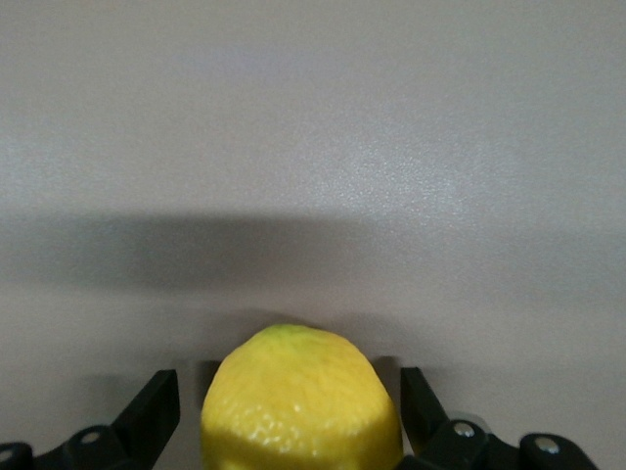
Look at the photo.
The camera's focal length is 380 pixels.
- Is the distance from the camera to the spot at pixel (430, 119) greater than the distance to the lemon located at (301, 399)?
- Yes.
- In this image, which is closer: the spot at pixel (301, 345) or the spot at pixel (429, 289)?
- The spot at pixel (301, 345).
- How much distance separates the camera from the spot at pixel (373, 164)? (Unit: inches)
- 6in.
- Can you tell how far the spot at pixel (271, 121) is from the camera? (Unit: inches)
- 6in.
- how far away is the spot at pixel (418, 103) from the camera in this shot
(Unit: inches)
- 6in.
